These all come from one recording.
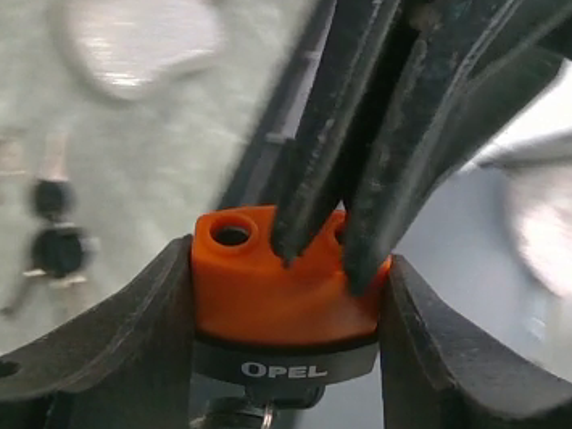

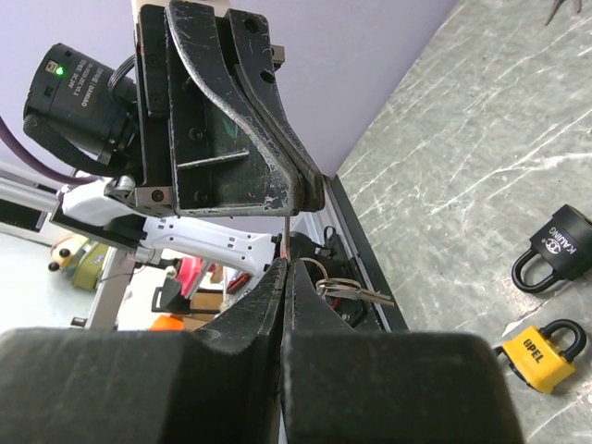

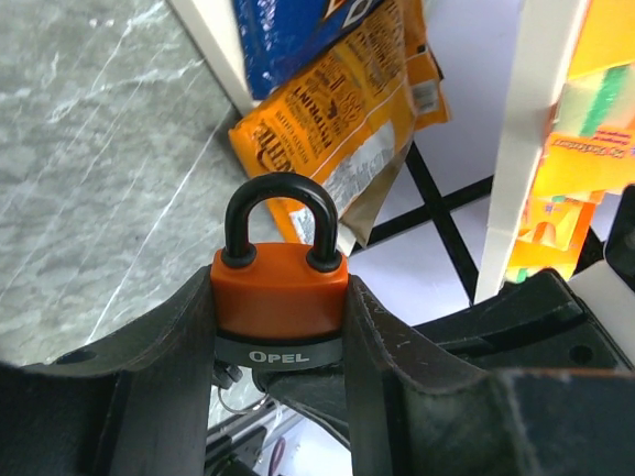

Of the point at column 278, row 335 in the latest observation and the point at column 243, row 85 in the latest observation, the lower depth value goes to the point at column 278, row 335 in the latest observation.
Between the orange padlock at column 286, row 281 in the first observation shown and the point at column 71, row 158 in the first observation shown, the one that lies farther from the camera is the point at column 71, row 158 in the first observation shown.
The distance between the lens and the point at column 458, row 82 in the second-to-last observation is 56.7 cm.
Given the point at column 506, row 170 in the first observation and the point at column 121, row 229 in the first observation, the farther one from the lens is the point at column 506, row 170 in the first observation.
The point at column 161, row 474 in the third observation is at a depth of 8.1 cm.
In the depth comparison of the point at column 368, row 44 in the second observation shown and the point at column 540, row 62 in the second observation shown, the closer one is the point at column 540, row 62 in the second observation shown.
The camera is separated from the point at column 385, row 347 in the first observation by 12.9 cm.
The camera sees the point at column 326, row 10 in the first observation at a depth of 70.6 cm.
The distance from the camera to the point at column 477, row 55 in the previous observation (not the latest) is 55.1 cm.
